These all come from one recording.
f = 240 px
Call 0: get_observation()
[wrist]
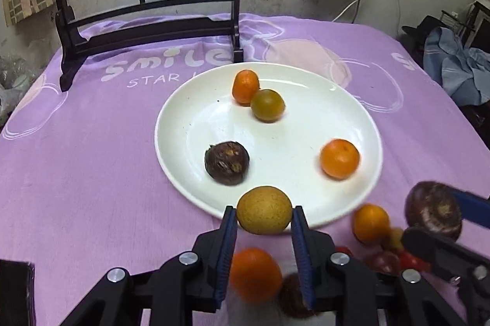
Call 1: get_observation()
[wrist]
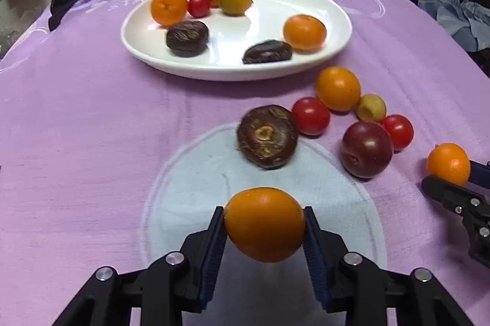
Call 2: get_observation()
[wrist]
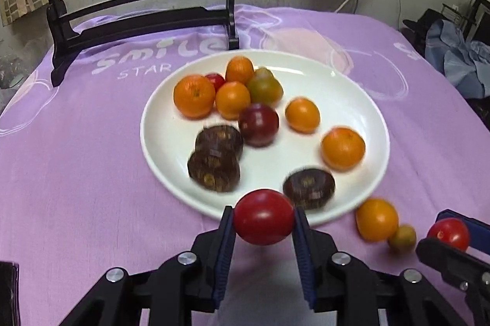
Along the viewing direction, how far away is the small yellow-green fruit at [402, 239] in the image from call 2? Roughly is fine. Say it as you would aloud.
one hundred seventy-one millimetres
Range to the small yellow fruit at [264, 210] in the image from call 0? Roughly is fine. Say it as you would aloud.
one hundred ten millimetres
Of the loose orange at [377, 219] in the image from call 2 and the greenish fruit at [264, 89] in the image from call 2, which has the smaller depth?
the loose orange
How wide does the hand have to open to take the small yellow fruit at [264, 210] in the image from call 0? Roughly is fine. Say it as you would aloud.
twenty-seven millimetres
